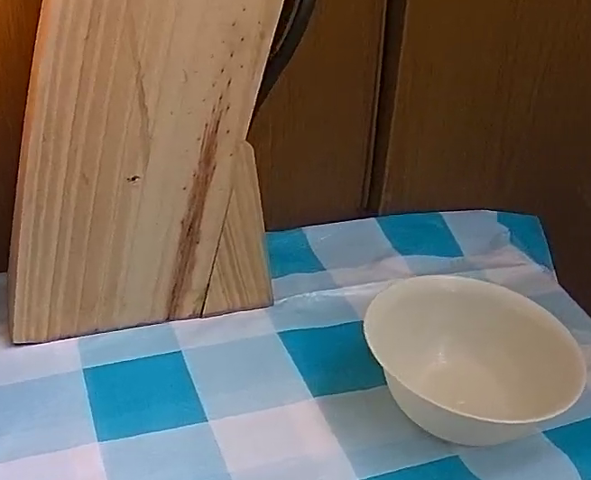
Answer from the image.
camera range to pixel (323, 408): 13 inches
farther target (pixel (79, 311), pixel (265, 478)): pixel (79, 311)
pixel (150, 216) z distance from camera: 14 inches
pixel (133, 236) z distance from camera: 14 inches
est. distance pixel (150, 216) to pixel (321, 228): 6 inches
